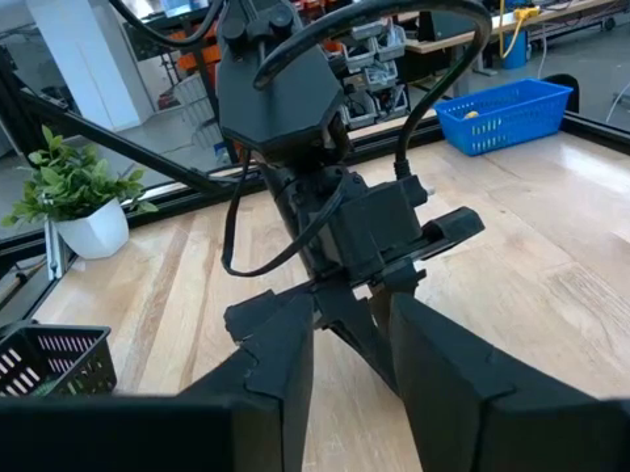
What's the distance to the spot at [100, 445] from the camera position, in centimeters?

3.5 centimeters

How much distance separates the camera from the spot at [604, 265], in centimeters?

33.4 centimeters

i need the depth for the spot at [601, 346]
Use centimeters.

27.1 centimeters

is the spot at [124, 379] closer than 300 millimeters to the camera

No

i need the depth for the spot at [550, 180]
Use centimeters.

47.2 centimeters

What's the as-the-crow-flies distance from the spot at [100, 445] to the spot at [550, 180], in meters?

0.524 meters

